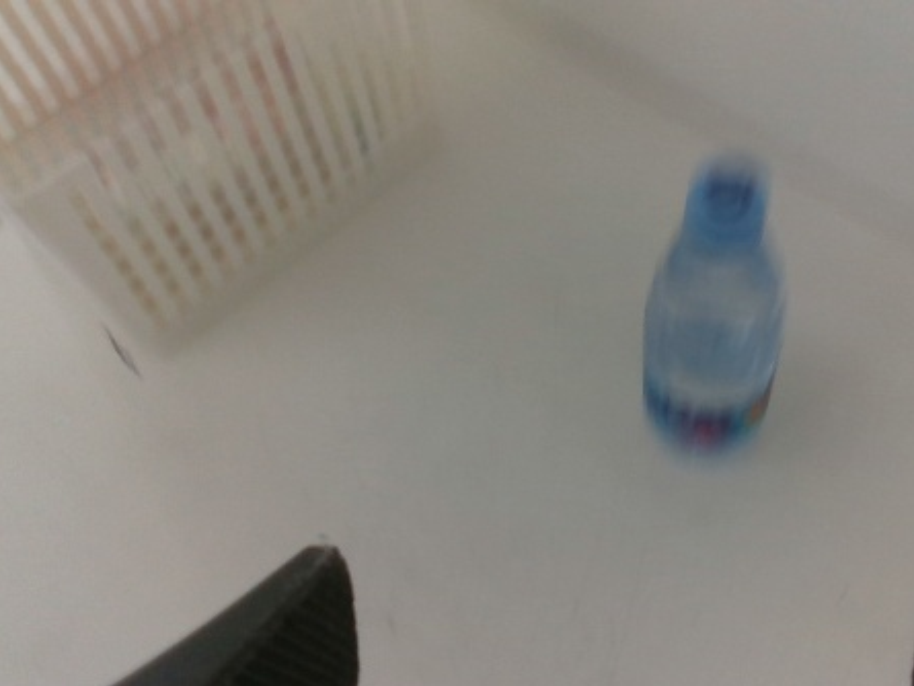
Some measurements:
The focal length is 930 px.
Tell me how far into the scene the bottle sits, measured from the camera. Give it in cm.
Depth: 40.0 cm.

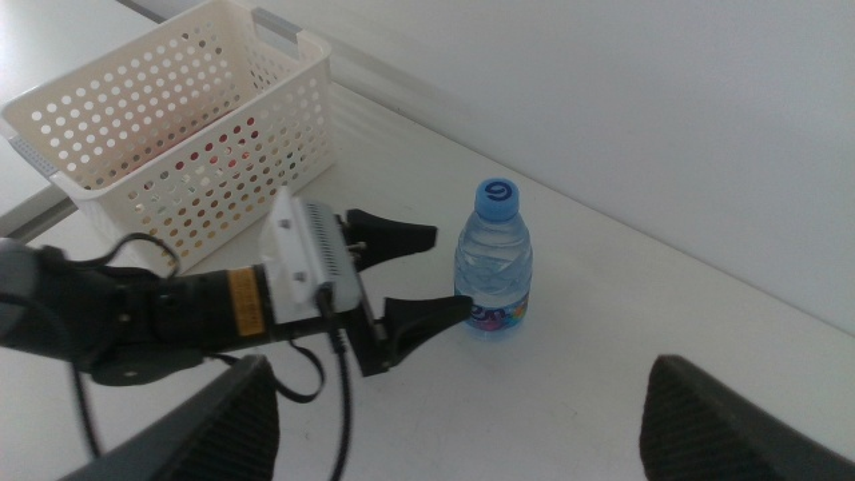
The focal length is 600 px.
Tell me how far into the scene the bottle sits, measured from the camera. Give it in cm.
Depth: 45.8 cm.

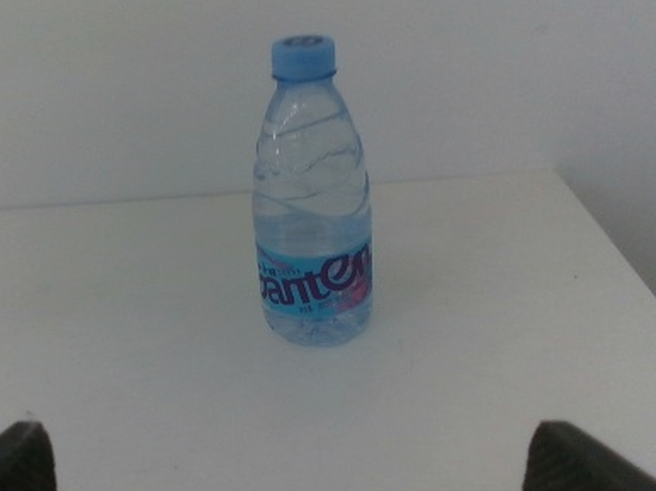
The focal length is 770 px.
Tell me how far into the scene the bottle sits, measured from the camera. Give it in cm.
Depth: 39.4 cm.

